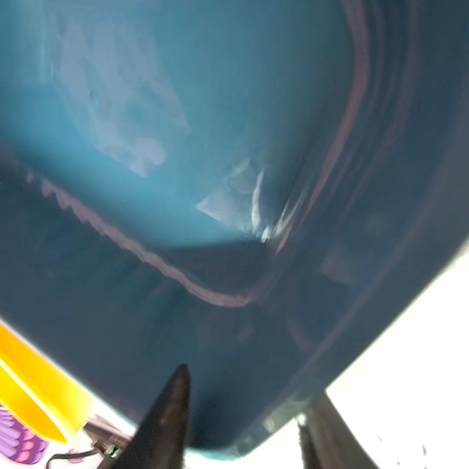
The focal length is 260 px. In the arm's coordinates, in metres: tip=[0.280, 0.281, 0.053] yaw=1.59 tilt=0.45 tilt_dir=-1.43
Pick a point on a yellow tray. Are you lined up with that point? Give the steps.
Yellow tray: at (46, 399)
Going straight down, the gripper lands at: (282, 299)
Error right in the image ≈ -0.137 m
Error up in the image ≈ -0.087 m
Image right, in the arm's axes = (cos(yaw), sin(yaw)) = (cos(1.59), sin(1.59)) = (-0.019, 1.000)
Image up, in the arm's axes = (-sin(yaw), cos(yaw)) = (-1.000, -0.019)
Move = error right * image right + error up * image up = -0.137 * (-0.019, 1.000) + (-0.087) * (-1.000, -0.019) = (0.090, -0.135) m
New position = tip + move = (0.280, 0.281) + (0.090, -0.135) = (0.370, 0.146) m
Distance to move = sqrt(0.090^2 + (-0.135)^2) = 0.162 m
Lined up (within 0.02 m)? 0.162 >= 0.02, so no
